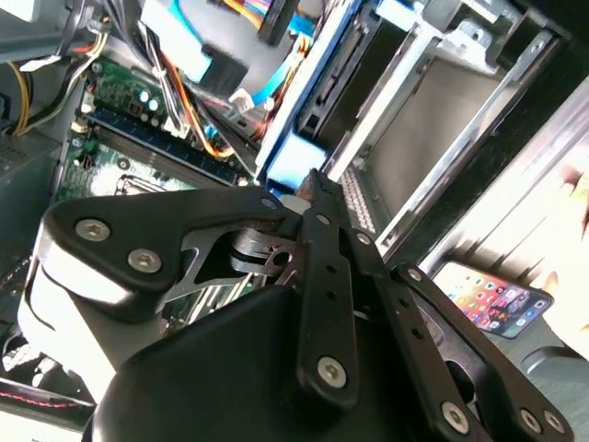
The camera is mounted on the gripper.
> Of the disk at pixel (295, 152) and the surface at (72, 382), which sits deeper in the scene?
the surface at (72, 382)
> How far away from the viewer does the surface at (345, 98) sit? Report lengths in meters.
0.178 m
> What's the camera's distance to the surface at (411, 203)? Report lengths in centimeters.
19.0 cm
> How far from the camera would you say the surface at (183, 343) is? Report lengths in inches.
2.5 in
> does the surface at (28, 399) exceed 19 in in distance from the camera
no
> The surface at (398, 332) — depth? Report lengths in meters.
0.083 m
